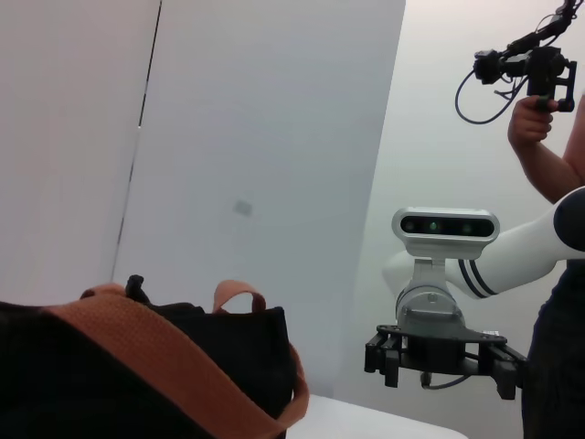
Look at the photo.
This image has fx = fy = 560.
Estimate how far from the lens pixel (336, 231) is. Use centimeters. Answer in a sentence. From the look of it, pixel (336, 231) is 92.1 centimeters from the camera.
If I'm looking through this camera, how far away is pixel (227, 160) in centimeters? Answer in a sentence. Pixel (227, 160) sits 93.2 centimeters from the camera.
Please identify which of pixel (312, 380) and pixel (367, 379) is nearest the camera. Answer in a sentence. For pixel (312, 380) versus pixel (367, 379), closer to the camera is pixel (312, 380).
